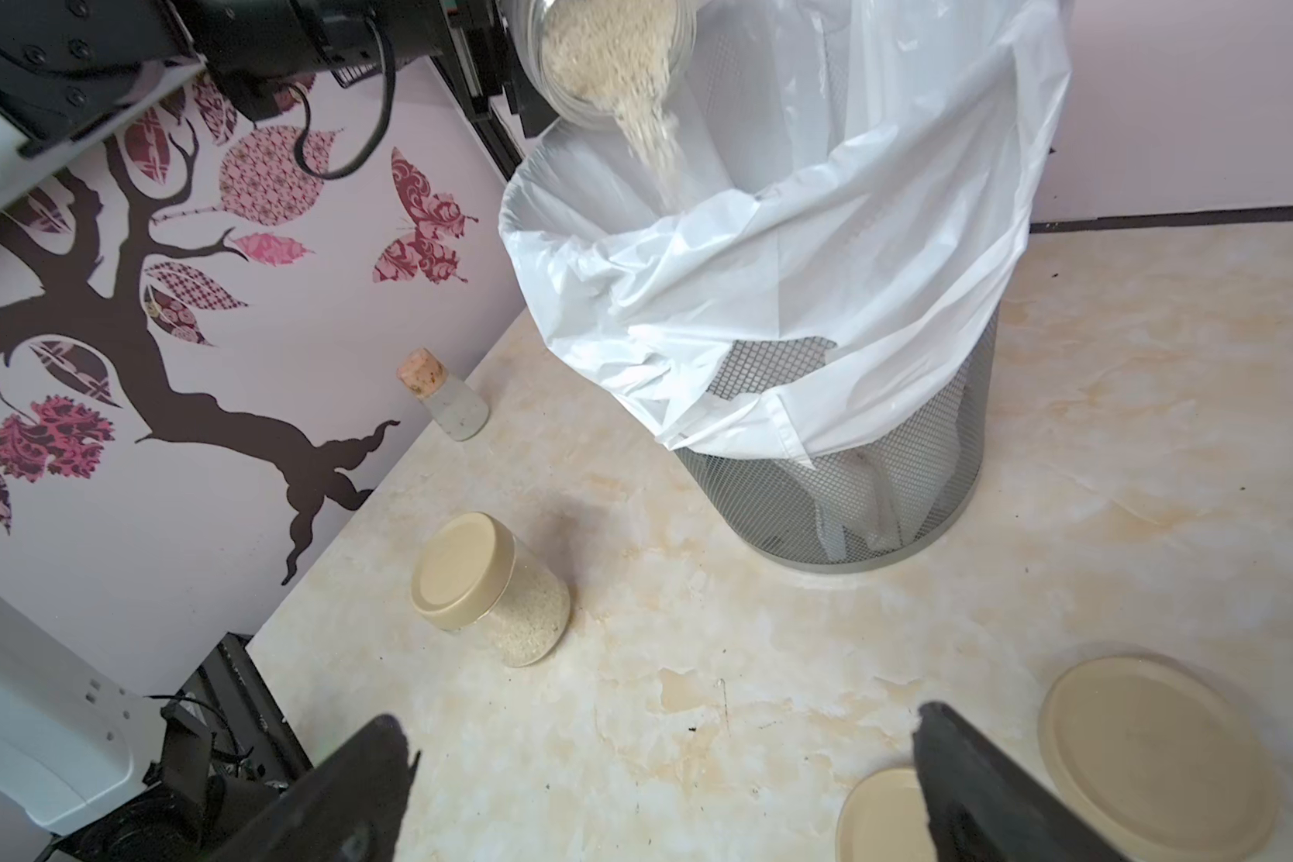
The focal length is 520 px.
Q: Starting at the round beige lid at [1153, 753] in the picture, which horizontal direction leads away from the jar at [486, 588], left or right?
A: right
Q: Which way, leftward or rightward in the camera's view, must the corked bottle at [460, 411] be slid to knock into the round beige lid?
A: rightward
